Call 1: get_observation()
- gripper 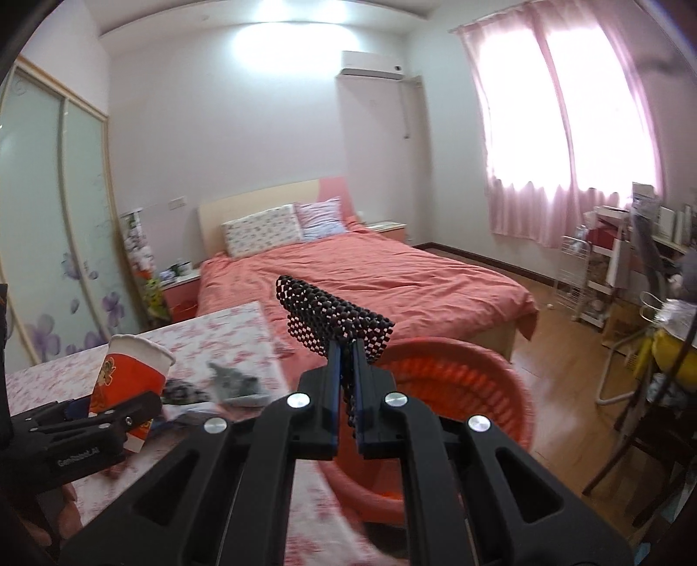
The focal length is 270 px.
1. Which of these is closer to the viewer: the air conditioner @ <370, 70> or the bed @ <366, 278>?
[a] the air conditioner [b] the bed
b
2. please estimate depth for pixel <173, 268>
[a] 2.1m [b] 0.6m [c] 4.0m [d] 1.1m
a
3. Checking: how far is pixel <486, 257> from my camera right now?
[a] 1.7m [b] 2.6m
b
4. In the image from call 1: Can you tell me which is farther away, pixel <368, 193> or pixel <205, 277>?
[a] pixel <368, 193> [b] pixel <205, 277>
a
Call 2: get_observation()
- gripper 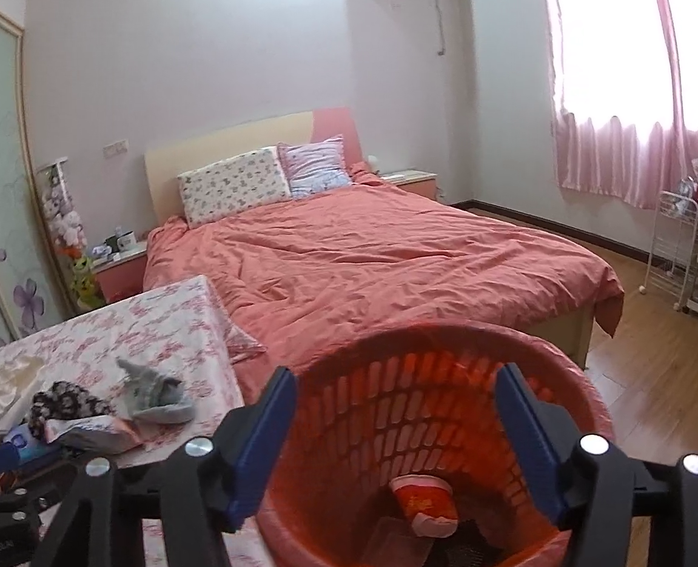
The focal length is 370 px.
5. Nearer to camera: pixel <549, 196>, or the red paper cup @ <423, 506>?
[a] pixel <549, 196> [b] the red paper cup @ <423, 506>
b
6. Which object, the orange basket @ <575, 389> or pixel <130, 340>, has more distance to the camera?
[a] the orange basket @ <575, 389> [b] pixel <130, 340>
b
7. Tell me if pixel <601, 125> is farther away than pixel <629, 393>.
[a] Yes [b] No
a
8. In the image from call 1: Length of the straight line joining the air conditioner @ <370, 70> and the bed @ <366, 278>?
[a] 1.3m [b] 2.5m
b
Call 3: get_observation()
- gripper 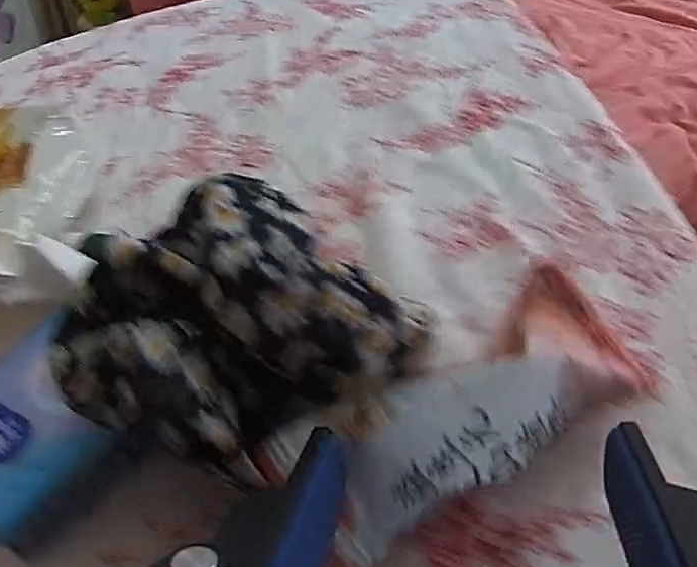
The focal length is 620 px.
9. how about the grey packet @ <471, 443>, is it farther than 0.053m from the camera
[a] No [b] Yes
b
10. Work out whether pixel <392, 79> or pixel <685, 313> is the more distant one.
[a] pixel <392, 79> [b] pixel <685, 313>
a
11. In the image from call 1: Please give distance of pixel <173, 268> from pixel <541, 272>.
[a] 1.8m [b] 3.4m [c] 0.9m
b
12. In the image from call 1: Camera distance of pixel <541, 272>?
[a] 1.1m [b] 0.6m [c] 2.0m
c
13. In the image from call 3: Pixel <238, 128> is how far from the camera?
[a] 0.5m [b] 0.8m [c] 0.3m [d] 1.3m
c
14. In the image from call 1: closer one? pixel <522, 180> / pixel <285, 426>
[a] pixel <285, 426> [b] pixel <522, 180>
a
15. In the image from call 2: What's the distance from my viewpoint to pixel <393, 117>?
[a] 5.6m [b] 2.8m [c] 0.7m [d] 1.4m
b
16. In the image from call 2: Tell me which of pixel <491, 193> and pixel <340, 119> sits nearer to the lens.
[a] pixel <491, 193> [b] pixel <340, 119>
b
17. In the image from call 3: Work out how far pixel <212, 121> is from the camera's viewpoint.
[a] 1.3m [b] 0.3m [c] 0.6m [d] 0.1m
b
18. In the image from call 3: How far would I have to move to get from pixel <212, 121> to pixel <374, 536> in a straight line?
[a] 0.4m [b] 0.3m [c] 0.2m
c
